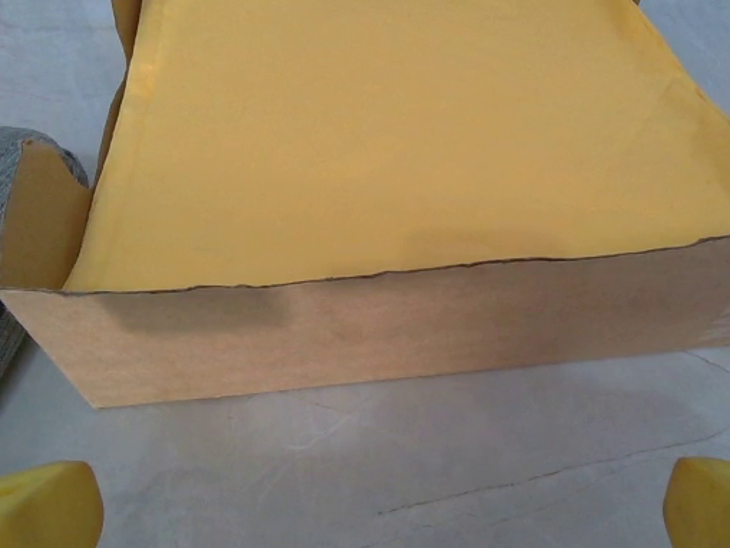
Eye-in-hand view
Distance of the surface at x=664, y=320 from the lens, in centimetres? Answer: Its depth is about 15.6 centimetres.
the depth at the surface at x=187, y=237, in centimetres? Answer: Close to 16.6 centimetres.
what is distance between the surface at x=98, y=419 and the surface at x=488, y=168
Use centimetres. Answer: They're about 14.1 centimetres apart.
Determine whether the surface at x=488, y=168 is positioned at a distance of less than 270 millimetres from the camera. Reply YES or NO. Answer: YES.
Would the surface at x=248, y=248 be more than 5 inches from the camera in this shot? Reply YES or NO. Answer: YES.
